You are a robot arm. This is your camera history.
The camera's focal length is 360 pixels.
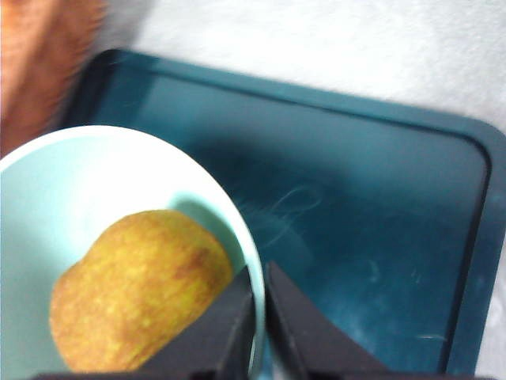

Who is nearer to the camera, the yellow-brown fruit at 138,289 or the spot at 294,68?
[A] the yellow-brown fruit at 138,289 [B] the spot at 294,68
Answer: [A] the yellow-brown fruit at 138,289
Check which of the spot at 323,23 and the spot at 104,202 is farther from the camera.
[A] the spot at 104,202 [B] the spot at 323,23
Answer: [B] the spot at 323,23
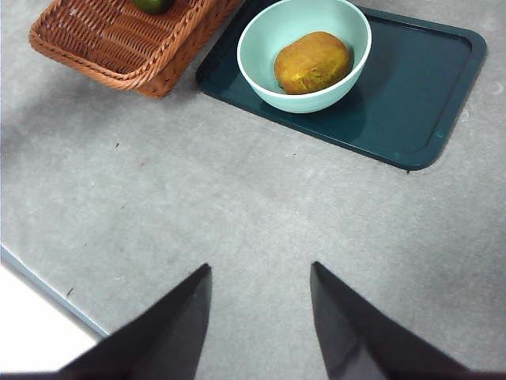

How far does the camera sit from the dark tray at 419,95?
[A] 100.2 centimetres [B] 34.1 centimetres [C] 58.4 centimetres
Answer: [B] 34.1 centimetres
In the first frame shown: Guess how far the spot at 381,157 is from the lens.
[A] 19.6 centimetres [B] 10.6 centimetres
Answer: [A] 19.6 centimetres
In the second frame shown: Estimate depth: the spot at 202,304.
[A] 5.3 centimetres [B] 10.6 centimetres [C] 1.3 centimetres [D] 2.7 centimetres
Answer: [B] 10.6 centimetres
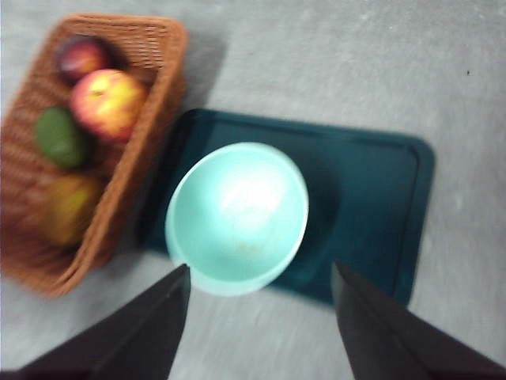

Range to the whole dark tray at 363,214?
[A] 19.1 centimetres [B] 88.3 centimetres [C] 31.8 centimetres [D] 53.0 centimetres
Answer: [C] 31.8 centimetres
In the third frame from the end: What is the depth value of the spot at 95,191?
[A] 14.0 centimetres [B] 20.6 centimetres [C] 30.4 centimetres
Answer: [A] 14.0 centimetres
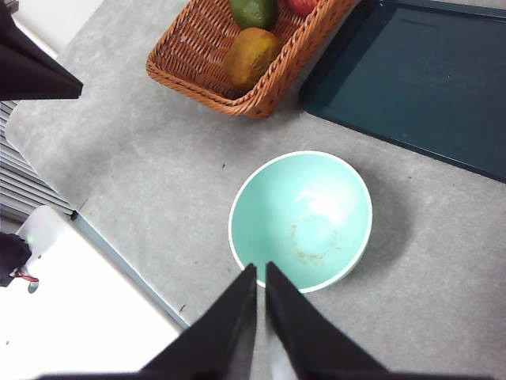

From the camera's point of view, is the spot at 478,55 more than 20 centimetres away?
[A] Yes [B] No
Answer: [A] Yes
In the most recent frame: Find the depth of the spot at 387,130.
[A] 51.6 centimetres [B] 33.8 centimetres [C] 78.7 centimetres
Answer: [B] 33.8 centimetres
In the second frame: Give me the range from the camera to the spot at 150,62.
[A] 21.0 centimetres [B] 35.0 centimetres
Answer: [B] 35.0 centimetres
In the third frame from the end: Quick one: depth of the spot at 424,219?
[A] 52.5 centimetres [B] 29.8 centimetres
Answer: [B] 29.8 centimetres
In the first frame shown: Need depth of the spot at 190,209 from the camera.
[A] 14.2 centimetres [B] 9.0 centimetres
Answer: [A] 14.2 centimetres
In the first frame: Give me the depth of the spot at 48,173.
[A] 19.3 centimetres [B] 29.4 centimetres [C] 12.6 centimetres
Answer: [C] 12.6 centimetres
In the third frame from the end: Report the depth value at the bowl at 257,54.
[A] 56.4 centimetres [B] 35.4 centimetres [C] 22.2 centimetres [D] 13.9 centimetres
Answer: [B] 35.4 centimetres
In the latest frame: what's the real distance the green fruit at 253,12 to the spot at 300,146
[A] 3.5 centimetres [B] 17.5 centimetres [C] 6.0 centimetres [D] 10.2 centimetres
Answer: [B] 17.5 centimetres
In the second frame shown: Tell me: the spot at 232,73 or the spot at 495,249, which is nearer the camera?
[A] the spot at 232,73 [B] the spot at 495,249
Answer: [B] the spot at 495,249
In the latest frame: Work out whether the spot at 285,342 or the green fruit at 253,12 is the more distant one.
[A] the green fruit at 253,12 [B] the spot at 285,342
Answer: [A] the green fruit at 253,12
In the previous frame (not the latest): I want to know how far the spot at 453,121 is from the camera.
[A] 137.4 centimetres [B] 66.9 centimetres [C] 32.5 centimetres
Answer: [C] 32.5 centimetres
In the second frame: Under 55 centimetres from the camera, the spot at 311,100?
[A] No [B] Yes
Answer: [B] Yes
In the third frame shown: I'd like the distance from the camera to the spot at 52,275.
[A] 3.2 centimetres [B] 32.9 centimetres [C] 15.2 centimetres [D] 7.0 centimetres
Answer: [B] 32.9 centimetres
